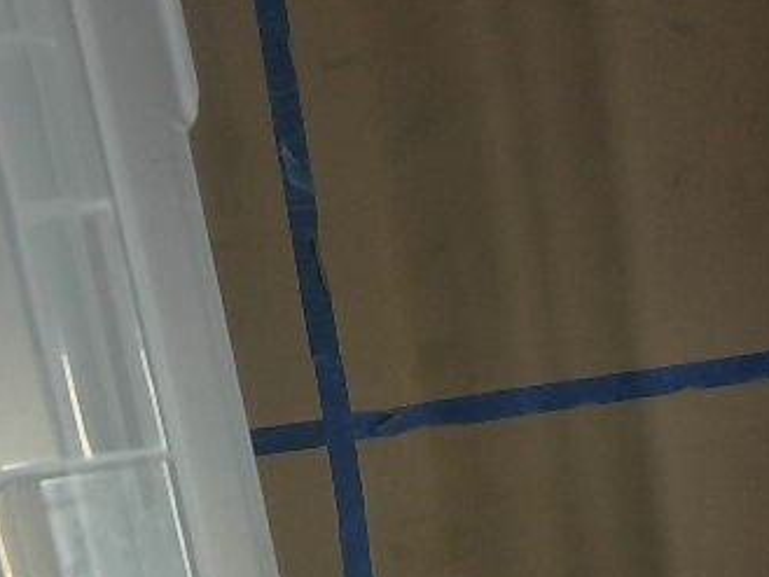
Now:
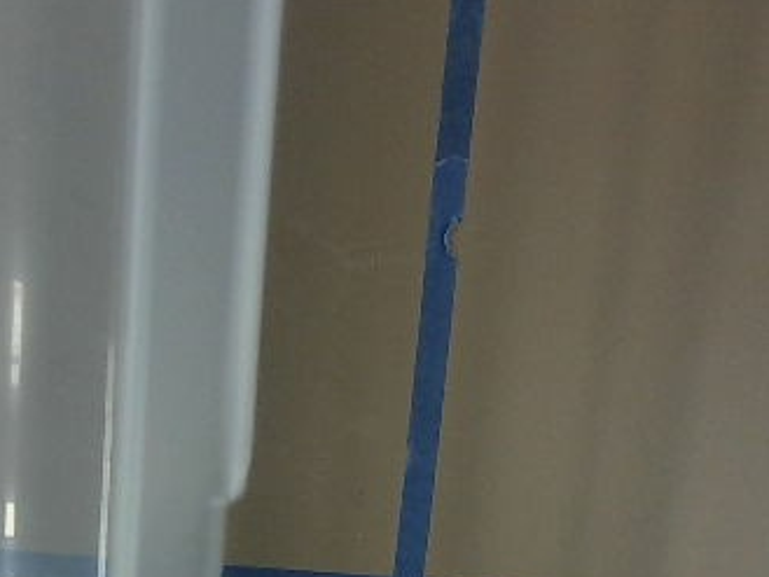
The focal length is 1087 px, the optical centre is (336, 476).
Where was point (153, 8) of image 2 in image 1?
out of view
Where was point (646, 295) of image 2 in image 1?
out of view
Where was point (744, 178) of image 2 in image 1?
out of view
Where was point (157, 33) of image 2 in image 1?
out of view
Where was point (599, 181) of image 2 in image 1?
out of view
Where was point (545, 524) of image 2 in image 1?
out of view
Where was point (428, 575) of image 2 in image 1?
out of view
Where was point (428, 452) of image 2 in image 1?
out of view
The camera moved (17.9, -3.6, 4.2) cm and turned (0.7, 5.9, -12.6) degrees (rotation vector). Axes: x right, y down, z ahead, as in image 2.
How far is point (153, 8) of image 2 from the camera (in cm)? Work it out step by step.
Same point in image 1: out of view, so can't triangulate
Depth ~ 30.8 cm
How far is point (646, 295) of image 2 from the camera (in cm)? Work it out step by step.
Same point in image 1: out of view, so can't triangulate
Depth ~ 33.5 cm
